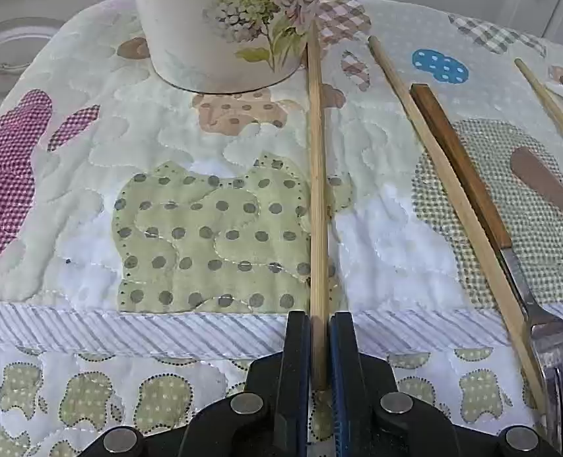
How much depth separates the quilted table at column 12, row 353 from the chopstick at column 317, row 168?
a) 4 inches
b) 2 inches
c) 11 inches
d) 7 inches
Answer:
b
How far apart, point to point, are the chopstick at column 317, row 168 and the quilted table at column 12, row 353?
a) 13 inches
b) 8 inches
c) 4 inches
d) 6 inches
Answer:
d
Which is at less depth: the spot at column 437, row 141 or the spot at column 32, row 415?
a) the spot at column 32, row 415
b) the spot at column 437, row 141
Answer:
a
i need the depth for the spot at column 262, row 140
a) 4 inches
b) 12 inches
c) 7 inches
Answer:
c
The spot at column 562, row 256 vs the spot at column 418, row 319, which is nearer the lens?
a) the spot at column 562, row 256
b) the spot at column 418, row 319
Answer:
b
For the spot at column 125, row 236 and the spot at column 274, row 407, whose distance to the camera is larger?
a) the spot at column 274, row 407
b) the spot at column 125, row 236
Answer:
b
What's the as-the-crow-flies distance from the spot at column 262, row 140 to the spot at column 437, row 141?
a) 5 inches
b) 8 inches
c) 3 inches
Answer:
c
